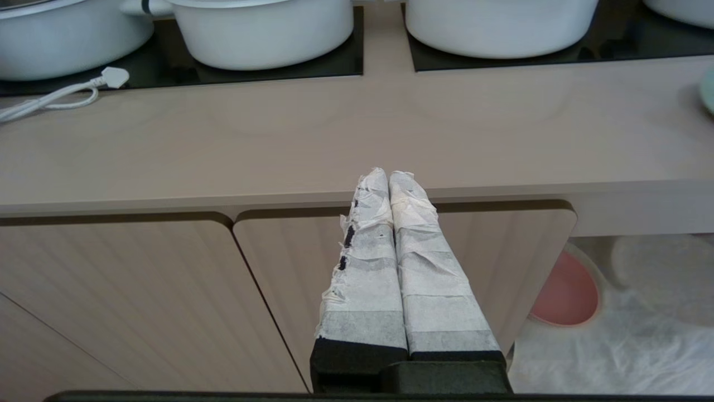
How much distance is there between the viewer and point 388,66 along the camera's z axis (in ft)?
1.875

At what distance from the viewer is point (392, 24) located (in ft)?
2.279

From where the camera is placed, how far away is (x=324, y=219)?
0.399 m

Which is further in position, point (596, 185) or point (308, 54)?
point (308, 54)

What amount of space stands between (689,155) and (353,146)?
36.4 cm

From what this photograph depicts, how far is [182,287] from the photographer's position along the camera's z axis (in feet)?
1.625

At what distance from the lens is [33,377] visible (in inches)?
29.38

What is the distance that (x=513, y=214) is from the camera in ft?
1.282

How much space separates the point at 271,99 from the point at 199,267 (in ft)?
0.833

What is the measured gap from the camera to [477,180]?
1.232ft

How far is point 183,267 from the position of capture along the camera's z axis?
0.462 m

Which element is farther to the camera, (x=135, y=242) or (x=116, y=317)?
(x=116, y=317)

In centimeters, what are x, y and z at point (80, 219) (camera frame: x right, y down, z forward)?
(-32.3, 1.4, 41.3)

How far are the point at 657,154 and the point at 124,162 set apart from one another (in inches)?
24.20

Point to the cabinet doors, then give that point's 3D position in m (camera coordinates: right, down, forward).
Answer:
(140,290), at (-0.307, 0.115, 0.502)

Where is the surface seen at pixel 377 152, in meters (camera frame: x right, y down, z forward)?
(0.022, -0.064, 0.418)

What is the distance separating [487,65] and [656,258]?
590 millimetres

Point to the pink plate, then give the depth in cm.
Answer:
(564, 290), 73.1 cm

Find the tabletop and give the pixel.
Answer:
(334, 128)

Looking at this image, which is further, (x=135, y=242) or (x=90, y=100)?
(x=90, y=100)
